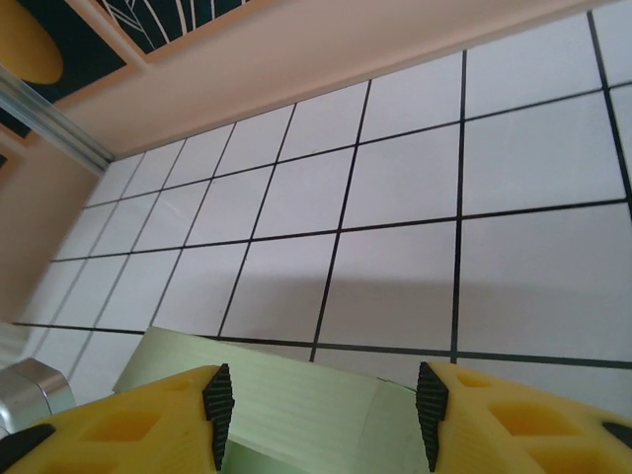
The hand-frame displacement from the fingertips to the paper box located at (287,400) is 14 millimetres to the left, 55 millimetres down and 43 millimetres forward.
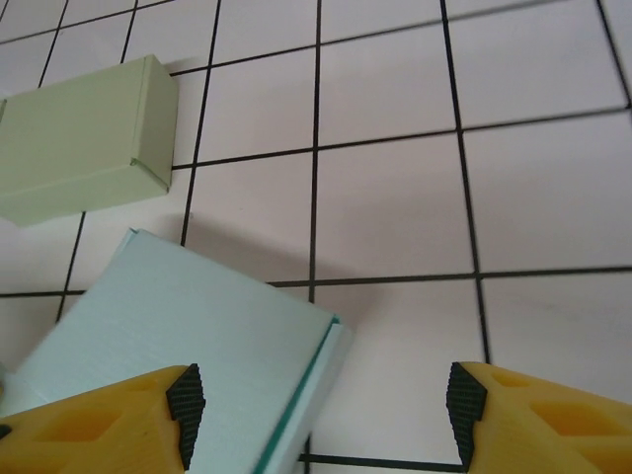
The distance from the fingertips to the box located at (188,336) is 137 millimetres.
